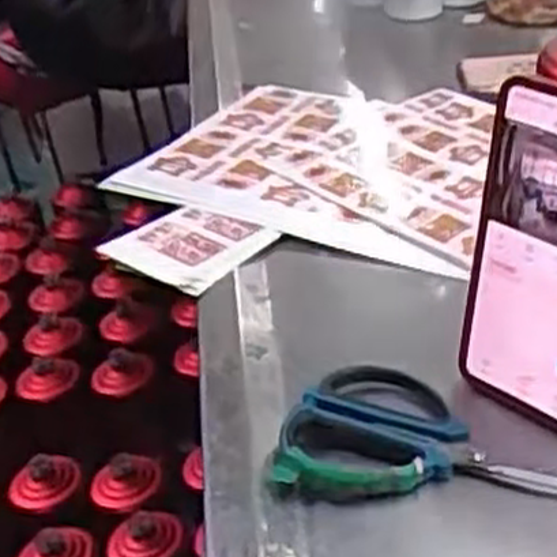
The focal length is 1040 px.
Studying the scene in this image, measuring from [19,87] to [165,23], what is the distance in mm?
441

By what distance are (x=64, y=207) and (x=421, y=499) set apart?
1.256 metres

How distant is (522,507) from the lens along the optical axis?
18.86 inches

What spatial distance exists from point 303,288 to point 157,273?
0.092 metres

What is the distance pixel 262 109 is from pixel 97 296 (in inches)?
26.37

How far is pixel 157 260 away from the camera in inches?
26.13

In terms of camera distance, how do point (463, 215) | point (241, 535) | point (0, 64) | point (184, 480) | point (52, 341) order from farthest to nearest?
point (0, 64) → point (52, 341) → point (184, 480) → point (463, 215) → point (241, 535)

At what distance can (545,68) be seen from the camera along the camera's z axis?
503 mm

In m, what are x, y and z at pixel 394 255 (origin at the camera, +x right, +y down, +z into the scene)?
(0.076, -0.015, 0.676)

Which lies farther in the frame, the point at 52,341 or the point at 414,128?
the point at 52,341

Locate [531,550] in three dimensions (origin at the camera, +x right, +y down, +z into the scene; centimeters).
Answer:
(11.4, 12.3, 45.5)

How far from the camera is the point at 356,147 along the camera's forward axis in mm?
795

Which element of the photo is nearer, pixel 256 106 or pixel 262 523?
pixel 262 523

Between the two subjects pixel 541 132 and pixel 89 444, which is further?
pixel 89 444

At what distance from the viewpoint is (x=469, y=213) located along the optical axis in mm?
707

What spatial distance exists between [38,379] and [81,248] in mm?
296

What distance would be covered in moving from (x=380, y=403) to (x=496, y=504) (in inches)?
3.35

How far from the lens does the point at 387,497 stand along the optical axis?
1.607 feet

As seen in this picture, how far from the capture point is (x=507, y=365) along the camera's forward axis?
1.736 feet

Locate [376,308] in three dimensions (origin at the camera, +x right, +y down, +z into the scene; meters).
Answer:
(0.062, 0.019, 0.654)

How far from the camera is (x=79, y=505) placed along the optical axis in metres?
1.144

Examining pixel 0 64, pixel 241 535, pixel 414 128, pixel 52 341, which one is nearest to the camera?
pixel 241 535

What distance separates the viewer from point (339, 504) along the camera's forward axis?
0.491 m
